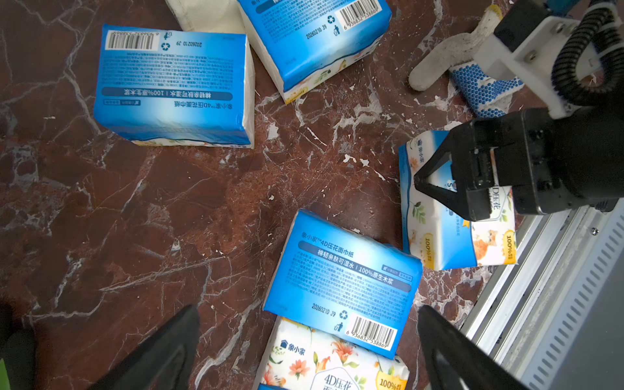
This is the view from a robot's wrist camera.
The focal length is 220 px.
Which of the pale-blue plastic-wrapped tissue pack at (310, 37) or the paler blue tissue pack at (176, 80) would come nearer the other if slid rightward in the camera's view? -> The paler blue tissue pack.
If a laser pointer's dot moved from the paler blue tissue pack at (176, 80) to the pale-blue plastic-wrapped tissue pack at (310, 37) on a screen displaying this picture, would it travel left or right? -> Right.
